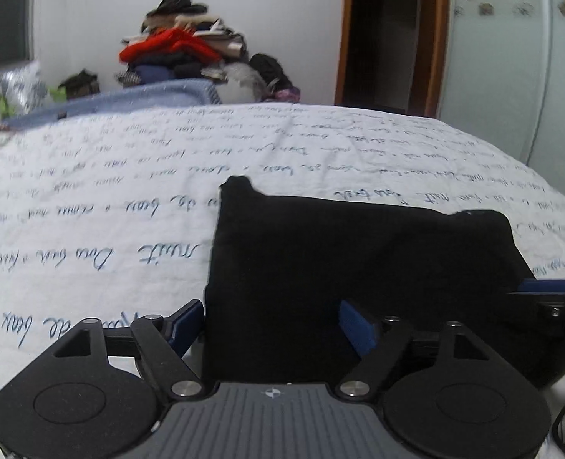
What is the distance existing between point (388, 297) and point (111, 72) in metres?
3.028

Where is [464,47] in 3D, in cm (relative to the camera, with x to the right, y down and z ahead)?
(90.1, -89.6, 97.4)

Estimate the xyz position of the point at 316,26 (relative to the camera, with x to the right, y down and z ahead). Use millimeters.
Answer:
(312, -1755, 2011)

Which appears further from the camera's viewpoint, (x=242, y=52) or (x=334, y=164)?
(x=242, y=52)

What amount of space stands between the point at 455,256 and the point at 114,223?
27.5 cm

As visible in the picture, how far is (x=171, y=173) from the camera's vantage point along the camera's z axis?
301 millimetres

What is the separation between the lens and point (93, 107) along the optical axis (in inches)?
36.91

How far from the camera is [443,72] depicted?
1.214m

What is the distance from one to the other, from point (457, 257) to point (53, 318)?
0.917ft

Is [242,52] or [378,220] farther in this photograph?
[242,52]

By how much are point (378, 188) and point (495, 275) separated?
0.164 metres

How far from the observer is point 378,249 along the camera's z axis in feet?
0.602

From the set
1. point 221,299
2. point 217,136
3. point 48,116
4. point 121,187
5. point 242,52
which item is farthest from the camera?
point 242,52

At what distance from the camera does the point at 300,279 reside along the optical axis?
16.2 cm

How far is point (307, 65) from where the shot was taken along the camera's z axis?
2.206m

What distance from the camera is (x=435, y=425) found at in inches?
1.62

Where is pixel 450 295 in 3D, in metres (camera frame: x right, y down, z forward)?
(0.105, 0.040, 0.153)

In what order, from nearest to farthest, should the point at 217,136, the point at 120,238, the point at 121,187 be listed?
the point at 120,238 → the point at 121,187 → the point at 217,136

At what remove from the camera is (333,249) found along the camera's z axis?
18.2 centimetres

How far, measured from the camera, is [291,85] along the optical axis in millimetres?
2122

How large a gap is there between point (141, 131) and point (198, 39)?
1.649 metres

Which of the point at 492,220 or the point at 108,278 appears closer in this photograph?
the point at 108,278

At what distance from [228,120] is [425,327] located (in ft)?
1.592
